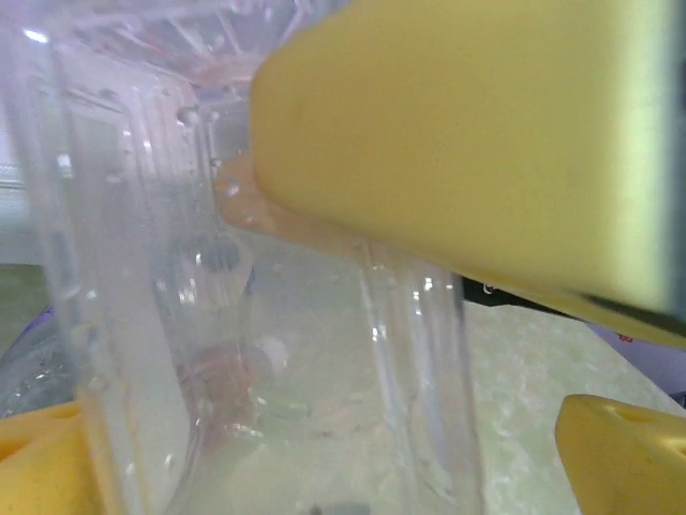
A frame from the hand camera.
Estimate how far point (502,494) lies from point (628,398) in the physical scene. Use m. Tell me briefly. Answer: As the crow flies, point (628,398) to point (502,494) is 0.268 m.
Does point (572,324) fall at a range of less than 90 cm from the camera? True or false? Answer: True.
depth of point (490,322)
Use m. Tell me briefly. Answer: From where the picture was taken, point (490,322) is about 0.506 m away.
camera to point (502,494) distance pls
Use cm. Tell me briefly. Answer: The distance from the camera to point (502,494) is 34.5 cm.
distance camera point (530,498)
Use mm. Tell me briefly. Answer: The camera sees point (530,498) at a depth of 353 mm.
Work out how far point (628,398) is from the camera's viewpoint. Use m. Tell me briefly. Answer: The camera sees point (628,398) at a depth of 0.505 m.
